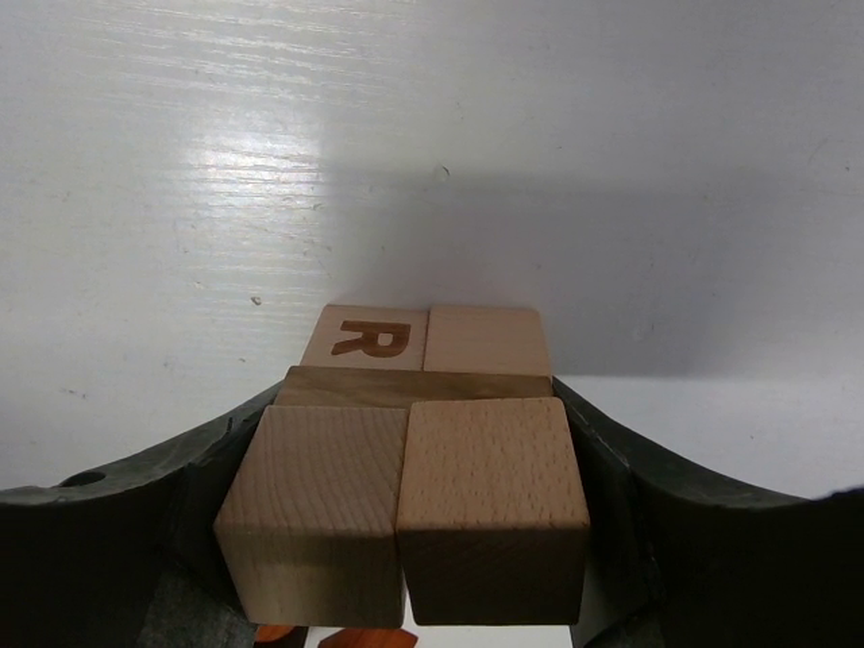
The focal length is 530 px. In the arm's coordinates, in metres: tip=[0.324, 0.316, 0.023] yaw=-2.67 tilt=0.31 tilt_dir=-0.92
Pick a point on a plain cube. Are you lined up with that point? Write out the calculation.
Plain cube: pixel (486, 339)
Where the gripper would land: (423, 387)
Gap right in the image ≈ 0.016 m
Gap up in the image ≈ 0.021 m
Image right, in the arm's axes = (cos(yaw), sin(yaw)) = (cos(-2.67), sin(-2.67)) = (-0.891, -0.454)
Image up, in the arm's axes = (-sin(yaw), cos(yaw)) = (0.454, -0.891)
Move = gap right × image right + gap up × image up = 0.016 × (-0.891, -0.454) + 0.021 × (0.454, -0.891) = (-0.005, -0.026) m
Goal = tip + move = (0.324, 0.316) + (-0.005, -0.026) = (0.319, 0.290) m
Distance to move = √((-0.005)² + (-0.026)²) = 0.026 m
Lined up (within 0.02 m)? 0.026 ≥ 0.02, so no
